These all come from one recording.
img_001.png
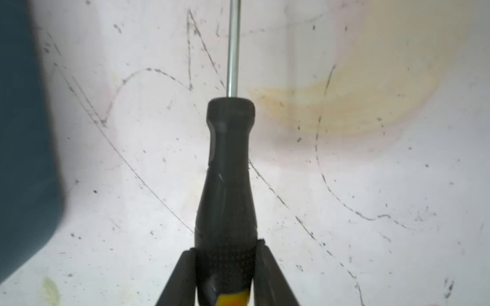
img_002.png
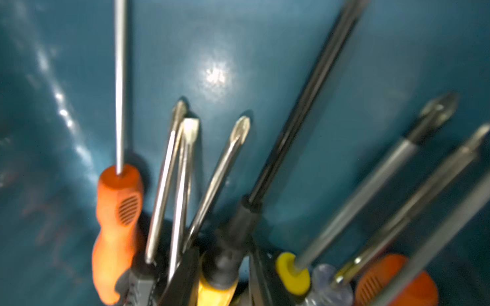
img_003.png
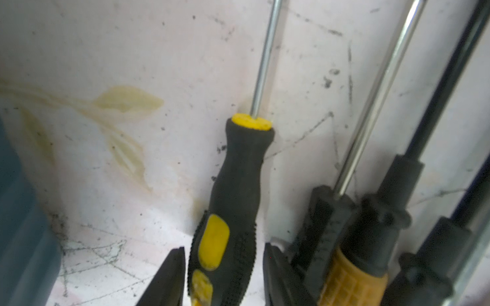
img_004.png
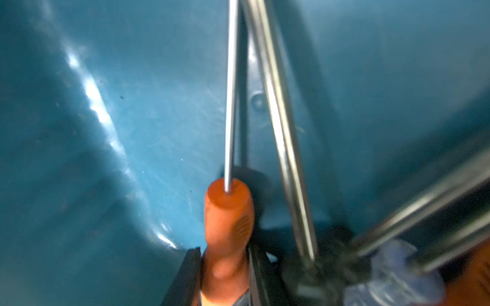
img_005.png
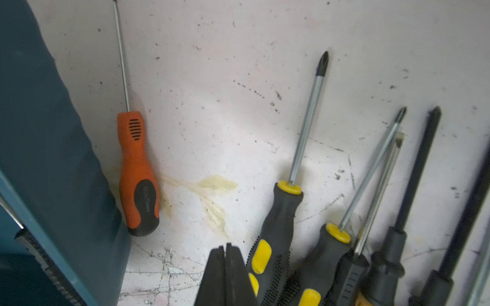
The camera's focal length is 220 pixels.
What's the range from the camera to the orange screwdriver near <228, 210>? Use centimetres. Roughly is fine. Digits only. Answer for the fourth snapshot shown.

8

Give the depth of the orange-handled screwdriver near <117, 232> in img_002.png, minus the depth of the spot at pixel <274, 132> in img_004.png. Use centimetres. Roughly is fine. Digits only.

3

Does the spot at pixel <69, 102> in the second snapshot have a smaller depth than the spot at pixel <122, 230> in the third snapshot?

Yes

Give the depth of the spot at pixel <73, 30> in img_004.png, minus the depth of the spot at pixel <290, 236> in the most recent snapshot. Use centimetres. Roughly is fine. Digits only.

-8

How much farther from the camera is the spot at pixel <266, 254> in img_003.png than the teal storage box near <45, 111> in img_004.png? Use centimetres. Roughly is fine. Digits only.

3

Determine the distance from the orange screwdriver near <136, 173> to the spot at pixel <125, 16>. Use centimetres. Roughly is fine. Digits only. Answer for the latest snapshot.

10

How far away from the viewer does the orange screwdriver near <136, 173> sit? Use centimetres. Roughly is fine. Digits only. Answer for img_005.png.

15

